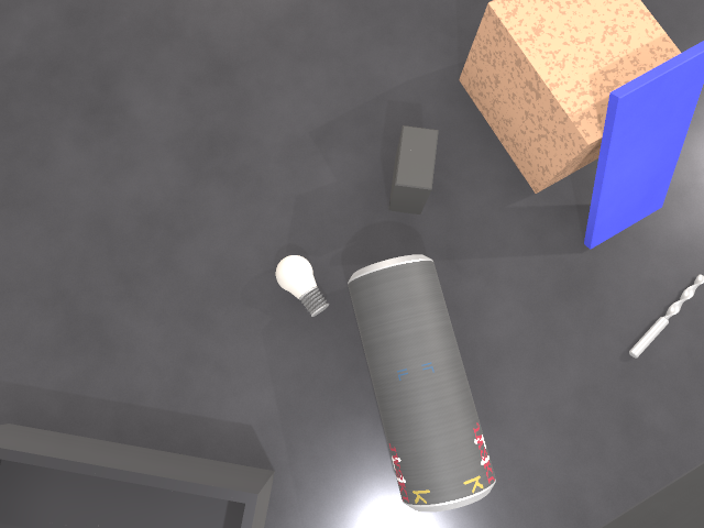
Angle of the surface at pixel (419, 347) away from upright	86 degrees
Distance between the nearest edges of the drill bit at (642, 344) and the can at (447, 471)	11.2 centimeters
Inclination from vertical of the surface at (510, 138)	0 degrees
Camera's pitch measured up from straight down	11 degrees
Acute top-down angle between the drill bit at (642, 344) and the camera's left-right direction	44 degrees
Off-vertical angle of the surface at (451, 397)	64 degrees
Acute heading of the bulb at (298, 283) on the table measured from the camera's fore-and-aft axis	37 degrees
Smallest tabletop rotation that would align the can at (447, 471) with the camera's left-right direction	76 degrees
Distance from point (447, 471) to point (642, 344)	15.7 centimeters
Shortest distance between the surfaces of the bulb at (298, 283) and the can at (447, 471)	1.6 centimeters
